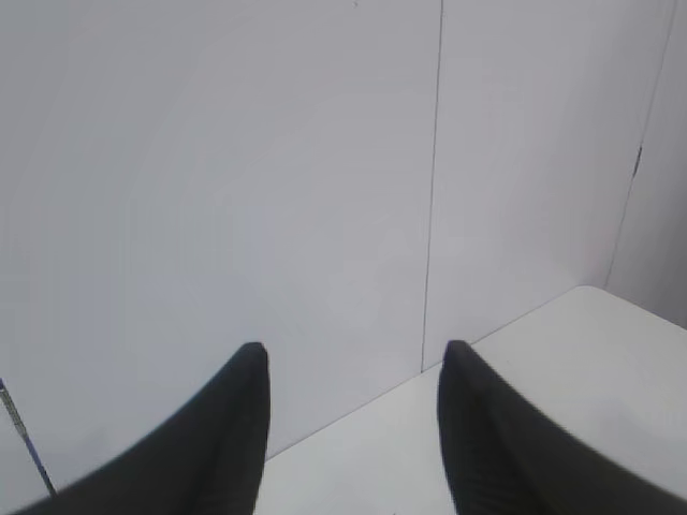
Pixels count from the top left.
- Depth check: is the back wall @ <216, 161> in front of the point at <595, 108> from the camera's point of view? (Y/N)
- Y
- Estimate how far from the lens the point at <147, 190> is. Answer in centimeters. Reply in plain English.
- The estimated depth of the point at <147, 190> from the camera is 32.6 centimeters.
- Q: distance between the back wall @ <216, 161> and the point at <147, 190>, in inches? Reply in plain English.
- distance from the back wall @ <216, 161> to the point at <147, 190> is roughly 1.8 inches
